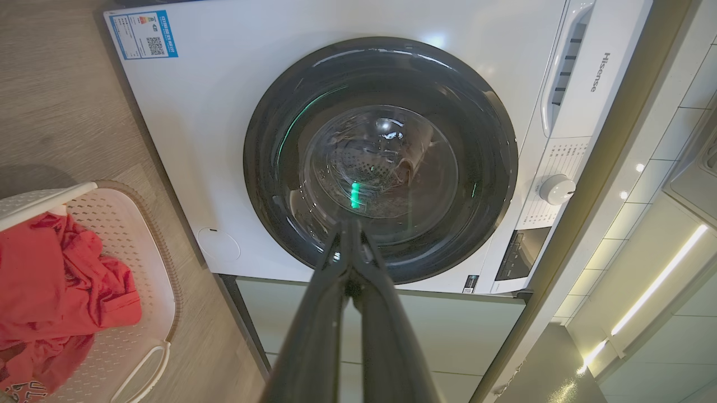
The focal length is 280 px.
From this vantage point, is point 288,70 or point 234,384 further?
point 234,384

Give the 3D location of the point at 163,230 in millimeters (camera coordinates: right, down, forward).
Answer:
(-430, 82, 600)

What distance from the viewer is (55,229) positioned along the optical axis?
36.0 centimetres

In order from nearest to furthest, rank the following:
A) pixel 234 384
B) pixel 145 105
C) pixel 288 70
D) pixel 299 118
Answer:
pixel 288 70 < pixel 299 118 < pixel 145 105 < pixel 234 384

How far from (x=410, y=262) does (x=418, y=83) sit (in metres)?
0.357

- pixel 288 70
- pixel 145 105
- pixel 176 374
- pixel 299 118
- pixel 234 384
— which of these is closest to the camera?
pixel 288 70

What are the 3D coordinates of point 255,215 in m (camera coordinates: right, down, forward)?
(-0.223, 0.049, 0.601)

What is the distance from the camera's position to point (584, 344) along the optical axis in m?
1.268

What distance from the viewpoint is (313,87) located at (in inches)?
16.52

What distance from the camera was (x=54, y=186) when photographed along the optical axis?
0.393 metres

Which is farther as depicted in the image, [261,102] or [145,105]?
[145,105]

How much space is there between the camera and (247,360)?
3.397 ft

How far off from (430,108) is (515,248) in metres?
0.356

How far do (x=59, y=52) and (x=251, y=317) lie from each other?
788mm

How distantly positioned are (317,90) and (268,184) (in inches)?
7.81

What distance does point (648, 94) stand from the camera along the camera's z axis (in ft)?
1.183

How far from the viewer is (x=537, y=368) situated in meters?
1.211

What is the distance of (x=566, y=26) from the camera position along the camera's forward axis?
348 mm

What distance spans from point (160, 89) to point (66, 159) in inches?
7.20

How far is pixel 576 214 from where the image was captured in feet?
1.680

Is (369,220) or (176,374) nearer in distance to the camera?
(369,220)

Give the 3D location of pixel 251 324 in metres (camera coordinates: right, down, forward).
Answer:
(-0.347, 0.433, 0.896)

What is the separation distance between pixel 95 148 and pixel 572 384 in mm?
1840
